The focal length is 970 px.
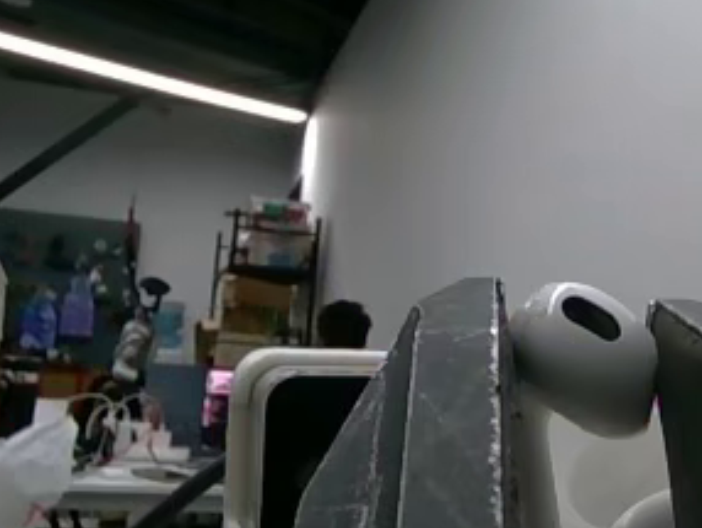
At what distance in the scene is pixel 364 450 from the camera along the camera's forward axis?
2.82 inches

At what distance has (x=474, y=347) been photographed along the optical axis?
0.258 feet

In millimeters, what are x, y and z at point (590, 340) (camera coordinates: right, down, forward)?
(23, 7, 90)

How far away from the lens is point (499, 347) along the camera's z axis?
8.0cm

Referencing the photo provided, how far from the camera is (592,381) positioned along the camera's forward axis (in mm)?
87

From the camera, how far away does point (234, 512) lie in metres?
0.191

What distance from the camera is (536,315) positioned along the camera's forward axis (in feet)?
0.305

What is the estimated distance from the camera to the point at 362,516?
66 mm

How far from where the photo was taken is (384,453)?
0.070 meters

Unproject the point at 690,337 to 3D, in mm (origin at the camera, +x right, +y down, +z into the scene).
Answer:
(30, 7, 83)

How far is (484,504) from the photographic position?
6.3 centimetres

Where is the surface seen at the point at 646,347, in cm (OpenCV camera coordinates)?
(2.9, 0.8, 9.2)
